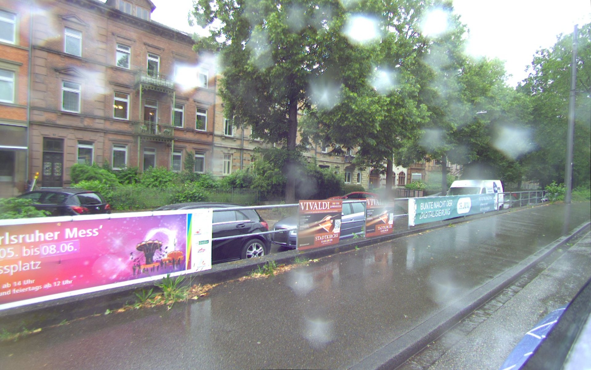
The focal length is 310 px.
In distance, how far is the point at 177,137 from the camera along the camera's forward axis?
25.3m

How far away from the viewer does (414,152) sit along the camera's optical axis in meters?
31.8

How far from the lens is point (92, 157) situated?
843 inches

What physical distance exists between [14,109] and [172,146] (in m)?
9.74

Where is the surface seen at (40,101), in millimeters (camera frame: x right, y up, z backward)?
(-15799, 4840, -19259)

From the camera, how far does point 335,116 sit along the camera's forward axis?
12.2 meters

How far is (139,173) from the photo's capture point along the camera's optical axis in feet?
72.9

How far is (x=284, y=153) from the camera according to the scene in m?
14.6

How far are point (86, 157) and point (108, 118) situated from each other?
307 cm

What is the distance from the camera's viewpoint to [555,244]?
691 cm

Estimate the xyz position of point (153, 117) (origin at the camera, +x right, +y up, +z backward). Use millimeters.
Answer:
(-11132, 4951, -24636)

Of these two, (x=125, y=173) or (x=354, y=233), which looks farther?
(x=125, y=173)

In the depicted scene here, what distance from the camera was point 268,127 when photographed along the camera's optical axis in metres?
16.5

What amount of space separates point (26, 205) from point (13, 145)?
34.5ft

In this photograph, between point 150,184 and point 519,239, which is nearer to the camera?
point 519,239

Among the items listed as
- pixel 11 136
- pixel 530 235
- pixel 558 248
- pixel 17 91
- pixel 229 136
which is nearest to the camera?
pixel 558 248

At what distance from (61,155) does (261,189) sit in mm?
13414

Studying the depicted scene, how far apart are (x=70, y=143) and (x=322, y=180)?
18983 millimetres

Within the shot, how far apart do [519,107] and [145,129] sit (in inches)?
1312

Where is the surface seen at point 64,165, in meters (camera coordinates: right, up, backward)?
(-15.03, 1.02, -20.24)

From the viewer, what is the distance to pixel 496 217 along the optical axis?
36.7ft

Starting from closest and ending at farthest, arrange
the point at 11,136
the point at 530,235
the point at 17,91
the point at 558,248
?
the point at 558,248 → the point at 530,235 → the point at 11,136 → the point at 17,91

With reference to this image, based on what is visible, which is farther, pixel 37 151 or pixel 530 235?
pixel 37 151
